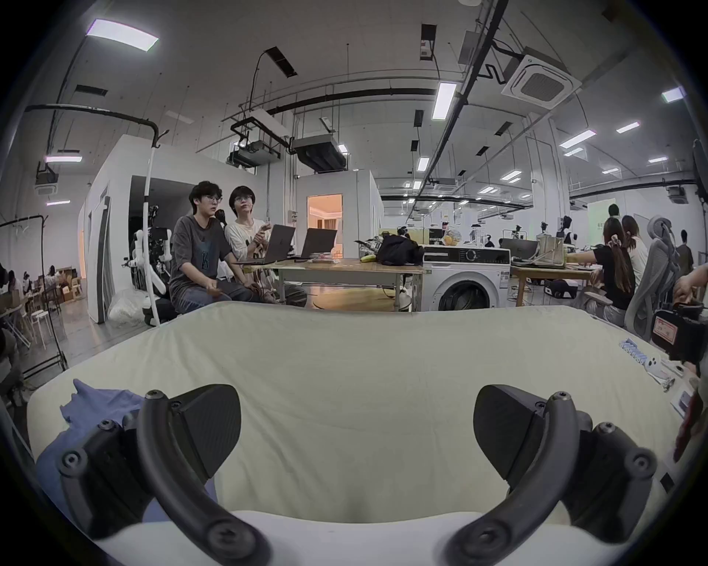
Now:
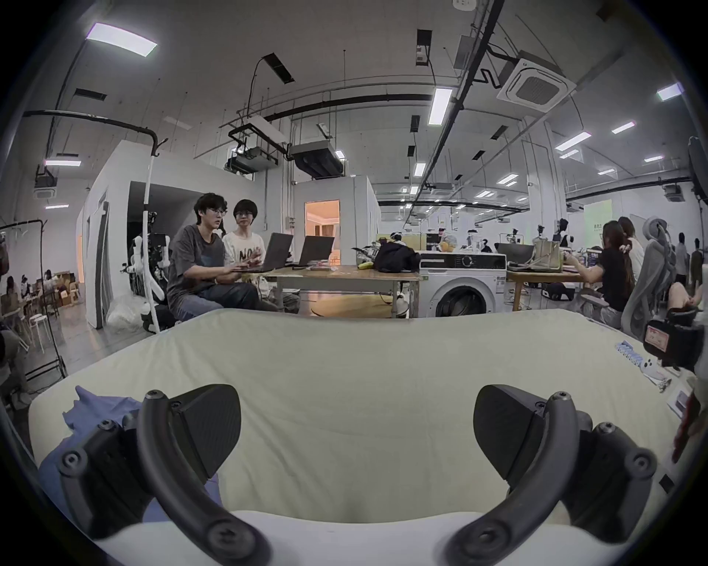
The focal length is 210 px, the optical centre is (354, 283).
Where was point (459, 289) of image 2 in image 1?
[462, 284]
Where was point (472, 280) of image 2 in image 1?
[475, 275]
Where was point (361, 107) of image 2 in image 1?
[364, 101]
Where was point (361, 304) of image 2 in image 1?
[364, 298]
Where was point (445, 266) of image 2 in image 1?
[449, 260]
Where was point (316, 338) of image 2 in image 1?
[318, 331]
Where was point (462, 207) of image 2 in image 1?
[466, 202]
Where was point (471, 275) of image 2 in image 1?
[474, 269]
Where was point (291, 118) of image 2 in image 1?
[293, 112]
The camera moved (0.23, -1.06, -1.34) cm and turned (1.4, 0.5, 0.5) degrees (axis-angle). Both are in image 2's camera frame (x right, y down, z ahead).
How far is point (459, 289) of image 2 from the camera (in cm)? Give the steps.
Match in image 1: (462, 284)
Lens distortion: too large to triangulate
Depth: about 118.7 cm
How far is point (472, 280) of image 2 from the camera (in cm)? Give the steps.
Match in image 1: (475, 275)
Lens distortion: too large to triangulate
Depth: about 114.9 cm
